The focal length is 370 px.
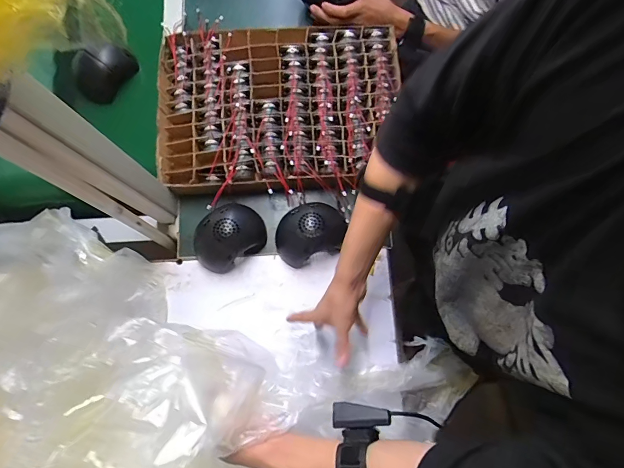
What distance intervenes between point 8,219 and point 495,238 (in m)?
0.95

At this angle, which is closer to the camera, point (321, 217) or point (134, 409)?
point (134, 409)

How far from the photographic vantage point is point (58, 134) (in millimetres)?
383

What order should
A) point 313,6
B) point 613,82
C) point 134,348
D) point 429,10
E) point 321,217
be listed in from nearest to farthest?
1. point 613,82
2. point 134,348
3. point 321,217
4. point 313,6
5. point 429,10

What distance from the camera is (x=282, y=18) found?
810mm

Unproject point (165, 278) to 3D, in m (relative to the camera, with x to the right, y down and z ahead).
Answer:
(-0.265, 0.080, 0.680)

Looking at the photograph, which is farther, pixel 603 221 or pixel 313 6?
pixel 313 6

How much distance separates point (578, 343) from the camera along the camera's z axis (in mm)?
269

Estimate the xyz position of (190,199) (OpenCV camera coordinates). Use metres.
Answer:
(-0.228, -0.065, 0.702)

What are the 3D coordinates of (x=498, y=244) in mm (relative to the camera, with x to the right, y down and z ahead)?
(161, 9, 325)

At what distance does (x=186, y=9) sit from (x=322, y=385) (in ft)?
2.62

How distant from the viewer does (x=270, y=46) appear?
0.72 m

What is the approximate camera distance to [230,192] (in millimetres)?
702

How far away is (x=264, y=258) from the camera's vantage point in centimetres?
68.6

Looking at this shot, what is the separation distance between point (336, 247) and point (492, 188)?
37.0 cm

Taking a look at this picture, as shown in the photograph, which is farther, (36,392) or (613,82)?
(36,392)

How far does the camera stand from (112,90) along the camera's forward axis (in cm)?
76.9

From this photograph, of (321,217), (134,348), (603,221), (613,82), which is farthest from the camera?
(321,217)

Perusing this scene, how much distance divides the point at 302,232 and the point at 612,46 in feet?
1.54

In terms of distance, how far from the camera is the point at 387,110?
697mm

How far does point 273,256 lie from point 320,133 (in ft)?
0.79

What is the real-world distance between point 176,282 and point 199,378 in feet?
0.94

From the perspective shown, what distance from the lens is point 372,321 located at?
659 millimetres
